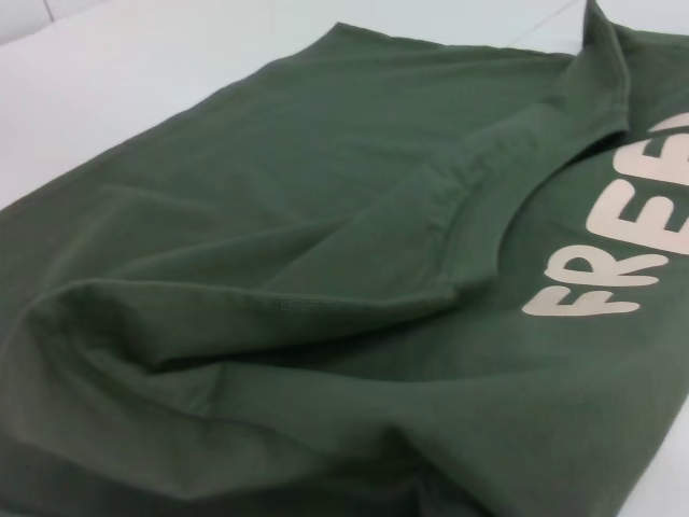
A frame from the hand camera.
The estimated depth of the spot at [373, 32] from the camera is 0.65m.
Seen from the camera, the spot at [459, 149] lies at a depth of 0.43m.
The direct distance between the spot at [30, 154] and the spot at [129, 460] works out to 0.35m.
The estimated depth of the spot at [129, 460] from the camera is 0.26m.
